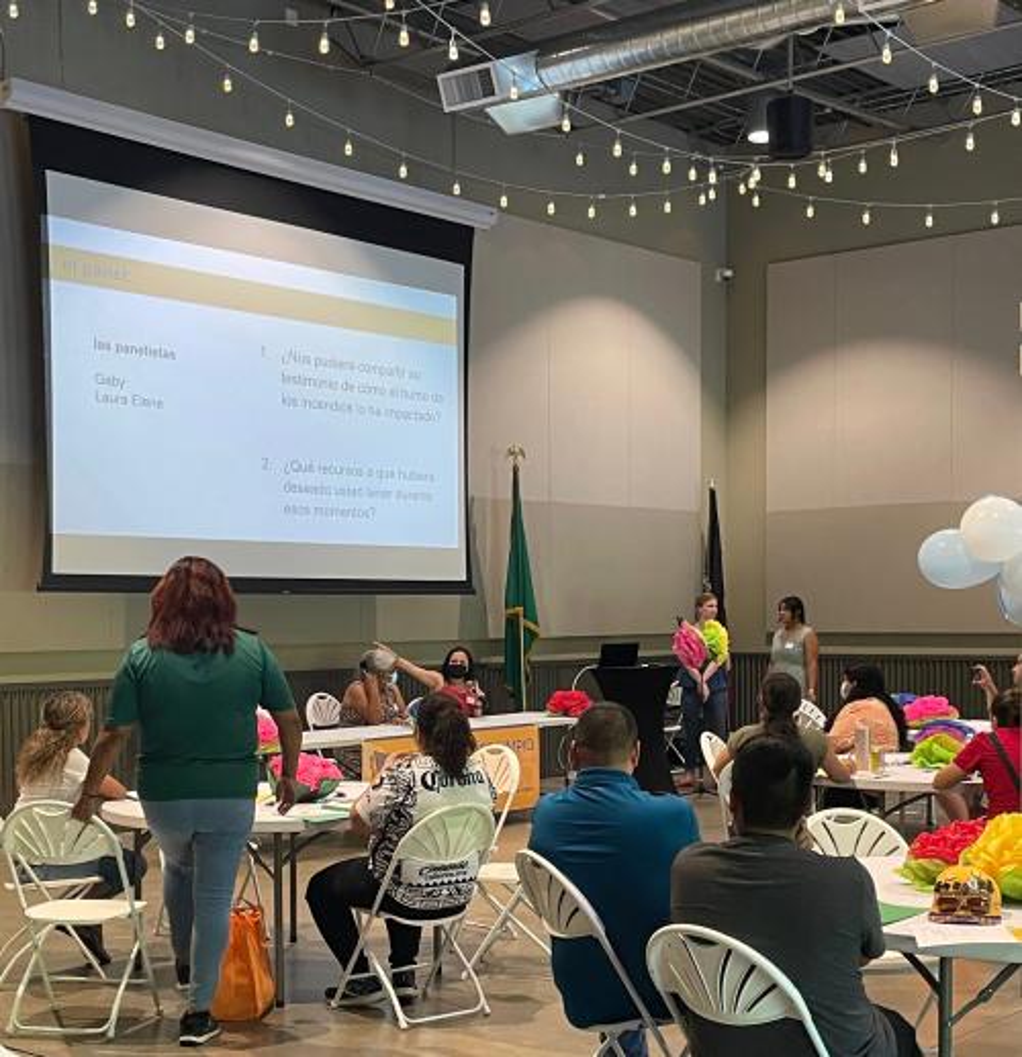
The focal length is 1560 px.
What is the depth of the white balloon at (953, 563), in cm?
686.3
